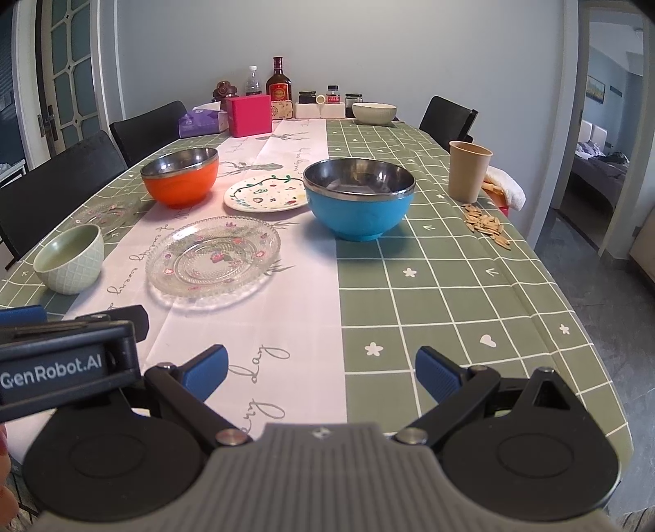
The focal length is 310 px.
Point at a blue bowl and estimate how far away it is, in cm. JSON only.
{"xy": [360, 198], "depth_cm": 28.5}
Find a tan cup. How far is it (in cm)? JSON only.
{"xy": [468, 170], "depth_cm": 41.2}
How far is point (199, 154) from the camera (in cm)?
44.6
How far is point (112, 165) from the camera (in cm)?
60.3
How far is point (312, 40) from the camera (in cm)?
91.6
